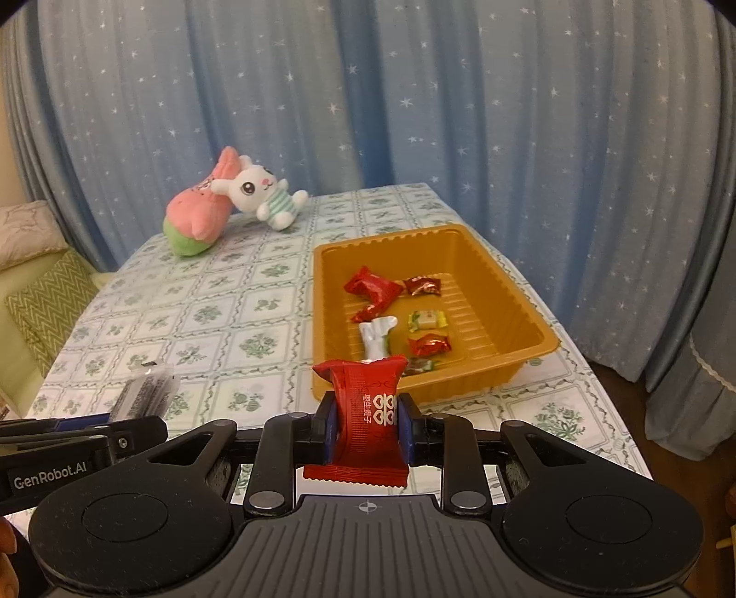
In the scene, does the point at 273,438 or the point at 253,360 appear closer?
the point at 273,438

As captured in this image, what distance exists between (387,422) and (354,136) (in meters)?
0.805

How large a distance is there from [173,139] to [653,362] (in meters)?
1.872

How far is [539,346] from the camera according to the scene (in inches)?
10.57

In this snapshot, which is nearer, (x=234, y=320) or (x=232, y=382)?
(x=232, y=382)

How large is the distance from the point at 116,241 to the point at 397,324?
140.2 centimetres

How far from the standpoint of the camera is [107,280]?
1.130 m

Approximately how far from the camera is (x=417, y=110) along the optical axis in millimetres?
750

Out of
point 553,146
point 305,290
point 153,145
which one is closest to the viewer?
point 305,290

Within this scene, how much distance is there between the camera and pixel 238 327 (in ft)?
1.483

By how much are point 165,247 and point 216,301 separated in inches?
14.92

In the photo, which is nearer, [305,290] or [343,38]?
[305,290]

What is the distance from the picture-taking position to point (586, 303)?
107.0 cm

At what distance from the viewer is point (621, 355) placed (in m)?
1.084

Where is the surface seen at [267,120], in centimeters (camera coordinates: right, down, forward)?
(-27.1, -54.9, 81.6)

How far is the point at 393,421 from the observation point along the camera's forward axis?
0.128 m

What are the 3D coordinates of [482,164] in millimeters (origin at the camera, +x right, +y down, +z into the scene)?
(317, -420, 839)

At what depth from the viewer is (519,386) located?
316 mm

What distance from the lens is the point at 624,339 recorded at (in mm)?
1046

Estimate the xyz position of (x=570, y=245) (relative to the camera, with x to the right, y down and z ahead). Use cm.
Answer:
(57.9, -20.7, 84.3)

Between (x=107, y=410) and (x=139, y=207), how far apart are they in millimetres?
1024

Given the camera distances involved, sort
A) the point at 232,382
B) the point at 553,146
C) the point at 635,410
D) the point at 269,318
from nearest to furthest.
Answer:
the point at 232,382 → the point at 269,318 → the point at 553,146 → the point at 635,410

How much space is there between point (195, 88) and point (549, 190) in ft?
3.511
